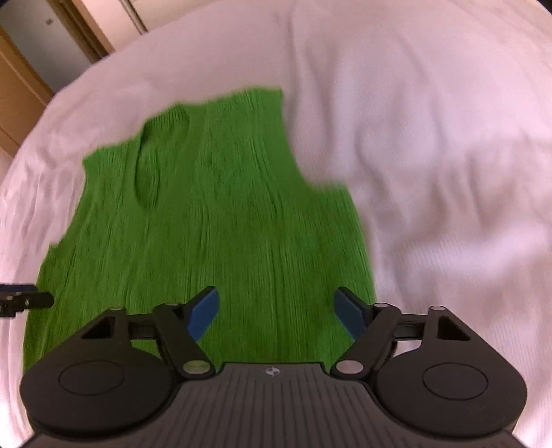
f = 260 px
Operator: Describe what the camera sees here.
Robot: A dark green piece of fabric that looks like a sleeveless garment is lying spread out on a pale, slightly wrinkled sheet. Black gripper parts with blue pads reach in from the bottom of the view. A bit of brown surface shows in the top left corner.
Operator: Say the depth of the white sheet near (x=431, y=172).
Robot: 0.227 m
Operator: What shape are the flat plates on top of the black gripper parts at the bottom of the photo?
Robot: They are rounded, with a circular outline on each one.
